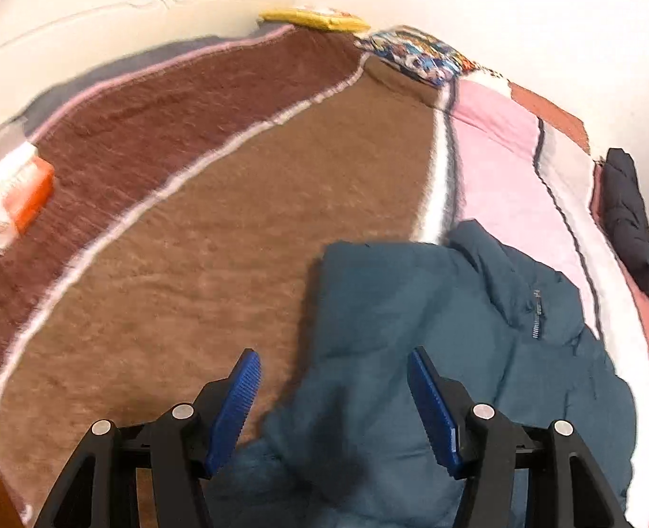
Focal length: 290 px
The image puts point 386,54 at a depth of 77.0 centimeters.
The distance from the camera to point 360,429 comes out to 13.6 centimeters.
Of point 295,287 and point 190,74, the one sitting further away is point 190,74.
The estimated distance from point 399,313 to point 575,352 is 25.8 centimeters.
Between point 399,313 and point 575,352, the object deeper in the scene is point 575,352.
The camera sees point 241,213 at a depth of 27.4 centimeters.
Straight-line distance, point 360,429 to point 241,213: 21.7 centimeters.
